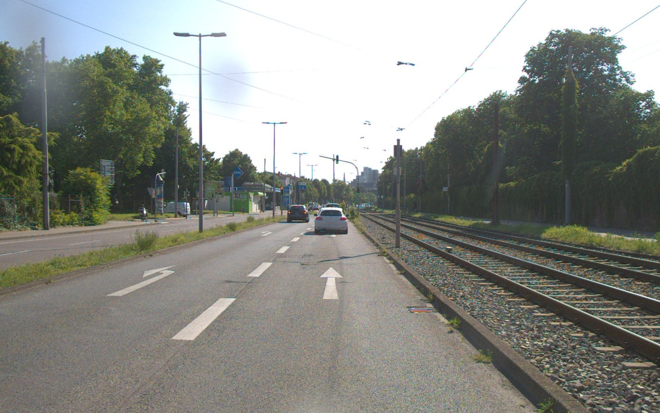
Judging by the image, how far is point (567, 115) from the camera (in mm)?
34963

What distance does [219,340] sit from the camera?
6792 millimetres

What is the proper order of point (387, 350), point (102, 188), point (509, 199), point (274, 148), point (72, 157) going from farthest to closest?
point (72, 157), point (274, 148), point (509, 199), point (102, 188), point (387, 350)

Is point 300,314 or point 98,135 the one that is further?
point 98,135

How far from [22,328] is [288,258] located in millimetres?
9961

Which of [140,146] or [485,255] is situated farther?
[140,146]

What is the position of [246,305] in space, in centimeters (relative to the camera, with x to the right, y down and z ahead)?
(-129, 146, 910)

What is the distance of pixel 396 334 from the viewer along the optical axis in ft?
23.3

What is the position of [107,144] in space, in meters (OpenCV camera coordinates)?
(-26.41, -7.06, 70.07)

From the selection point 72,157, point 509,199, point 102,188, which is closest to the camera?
point 102,188

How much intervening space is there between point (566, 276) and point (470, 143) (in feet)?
195

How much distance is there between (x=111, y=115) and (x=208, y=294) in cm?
6627

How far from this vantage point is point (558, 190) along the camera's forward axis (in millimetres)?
37804

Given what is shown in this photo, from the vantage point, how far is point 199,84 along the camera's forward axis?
26.4 meters

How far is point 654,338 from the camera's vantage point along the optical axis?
6.63m

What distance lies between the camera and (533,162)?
44.7 meters

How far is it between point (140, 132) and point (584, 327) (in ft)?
237

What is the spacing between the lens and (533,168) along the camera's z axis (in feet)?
143

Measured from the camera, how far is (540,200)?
134ft

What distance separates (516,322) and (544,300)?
5.85ft

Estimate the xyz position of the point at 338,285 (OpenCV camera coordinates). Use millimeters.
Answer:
(160, 1457, 11358)

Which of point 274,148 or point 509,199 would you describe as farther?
point 274,148

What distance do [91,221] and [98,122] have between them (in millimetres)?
30107
